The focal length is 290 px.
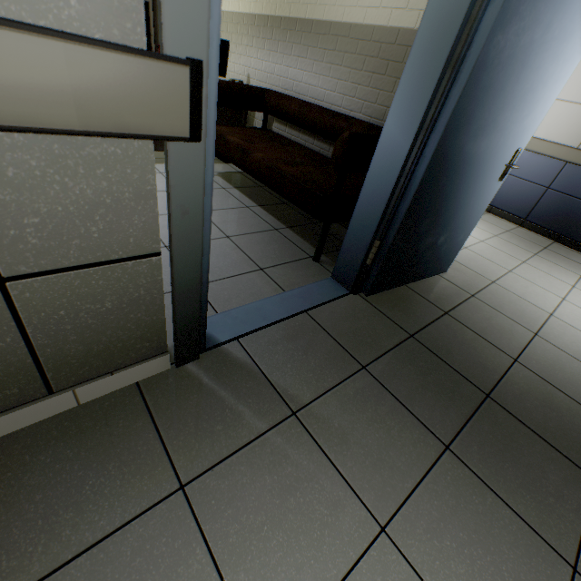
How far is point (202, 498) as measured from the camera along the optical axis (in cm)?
97

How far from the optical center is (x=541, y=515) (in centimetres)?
116

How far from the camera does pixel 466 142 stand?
1605 millimetres

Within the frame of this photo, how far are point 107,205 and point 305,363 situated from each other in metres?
1.11

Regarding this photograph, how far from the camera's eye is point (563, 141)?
3988 mm

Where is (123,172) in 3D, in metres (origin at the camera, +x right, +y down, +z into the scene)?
(-0.45, -0.32, 0.78)

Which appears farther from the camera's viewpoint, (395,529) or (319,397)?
(319,397)

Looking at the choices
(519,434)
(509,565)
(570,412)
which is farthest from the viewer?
(570,412)

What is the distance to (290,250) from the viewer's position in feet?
8.02

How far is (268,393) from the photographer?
133cm

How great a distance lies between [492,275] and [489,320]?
90 cm

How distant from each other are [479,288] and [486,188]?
936 millimetres

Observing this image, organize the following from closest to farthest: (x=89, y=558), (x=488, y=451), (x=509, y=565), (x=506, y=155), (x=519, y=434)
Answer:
(x=89, y=558) < (x=509, y=565) < (x=488, y=451) < (x=519, y=434) < (x=506, y=155)

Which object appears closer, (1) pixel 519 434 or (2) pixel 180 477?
(2) pixel 180 477

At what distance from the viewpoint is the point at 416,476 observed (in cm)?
118

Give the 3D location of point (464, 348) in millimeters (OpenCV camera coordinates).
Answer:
(1131, 375, 1890)

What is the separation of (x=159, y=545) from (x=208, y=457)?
0.88 ft

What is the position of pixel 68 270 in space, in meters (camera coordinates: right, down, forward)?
(-0.64, -0.06, 0.84)

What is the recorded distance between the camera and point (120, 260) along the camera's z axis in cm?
92

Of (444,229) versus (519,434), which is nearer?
(519,434)

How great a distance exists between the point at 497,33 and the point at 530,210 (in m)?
4.23

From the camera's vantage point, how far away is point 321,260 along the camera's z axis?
2408 mm

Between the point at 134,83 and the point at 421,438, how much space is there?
5.30 ft
